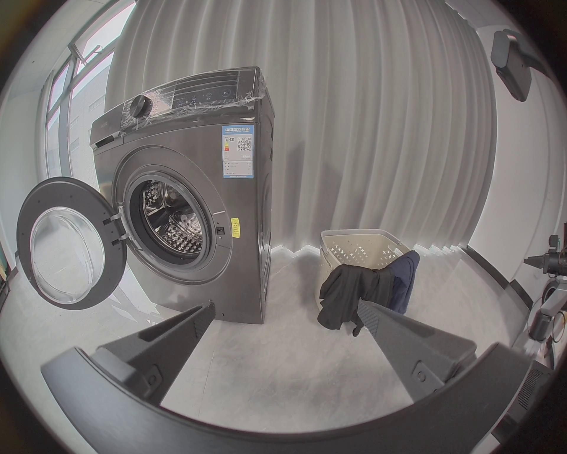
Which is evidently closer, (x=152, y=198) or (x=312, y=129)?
(x=152, y=198)

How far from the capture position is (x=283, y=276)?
87.3 centimetres

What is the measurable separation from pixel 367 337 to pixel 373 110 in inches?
45.37

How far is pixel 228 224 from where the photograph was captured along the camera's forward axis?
0.37 metres

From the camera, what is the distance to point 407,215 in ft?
2.98

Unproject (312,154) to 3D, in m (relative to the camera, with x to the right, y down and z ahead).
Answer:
(0.159, -0.399, 0.790)

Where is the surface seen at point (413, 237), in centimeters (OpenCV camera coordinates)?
(110.2, 8.6, 104.8)

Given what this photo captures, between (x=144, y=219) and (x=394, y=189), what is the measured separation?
1306 mm

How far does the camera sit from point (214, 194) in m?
0.33

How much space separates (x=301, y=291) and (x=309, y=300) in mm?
68

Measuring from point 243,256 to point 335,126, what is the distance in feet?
2.68

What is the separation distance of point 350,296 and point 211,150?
0.54 meters

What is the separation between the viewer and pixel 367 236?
2.248ft

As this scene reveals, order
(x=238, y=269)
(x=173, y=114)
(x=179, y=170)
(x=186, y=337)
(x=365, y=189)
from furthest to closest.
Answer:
(x=365, y=189) > (x=238, y=269) > (x=179, y=170) > (x=173, y=114) > (x=186, y=337)

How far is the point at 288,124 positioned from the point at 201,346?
1.14 m

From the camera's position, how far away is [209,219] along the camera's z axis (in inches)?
14.42

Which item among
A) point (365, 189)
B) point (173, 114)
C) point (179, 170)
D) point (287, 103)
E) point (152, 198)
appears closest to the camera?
point (173, 114)

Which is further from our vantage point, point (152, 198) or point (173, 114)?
point (152, 198)

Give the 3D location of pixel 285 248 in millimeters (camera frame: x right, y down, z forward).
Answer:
(14, 159, 1113)

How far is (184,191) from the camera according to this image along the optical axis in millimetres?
329

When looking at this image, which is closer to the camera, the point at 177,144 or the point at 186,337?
the point at 186,337

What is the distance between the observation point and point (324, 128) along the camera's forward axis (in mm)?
764

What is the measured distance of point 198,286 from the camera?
474 mm
